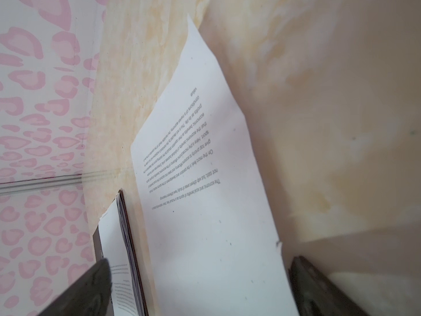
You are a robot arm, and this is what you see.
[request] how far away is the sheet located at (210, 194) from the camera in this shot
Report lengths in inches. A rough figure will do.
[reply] Approximately 6 inches.
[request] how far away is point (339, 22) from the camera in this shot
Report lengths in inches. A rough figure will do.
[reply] Approximately 3 inches.
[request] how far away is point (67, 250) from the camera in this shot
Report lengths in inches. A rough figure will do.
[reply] Approximately 30 inches.
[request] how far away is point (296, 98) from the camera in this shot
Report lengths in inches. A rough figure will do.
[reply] Approximately 4 inches.
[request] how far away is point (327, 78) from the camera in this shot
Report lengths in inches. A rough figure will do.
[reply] Approximately 3 inches.
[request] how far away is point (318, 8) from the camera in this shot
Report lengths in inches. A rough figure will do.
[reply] Approximately 3 inches.
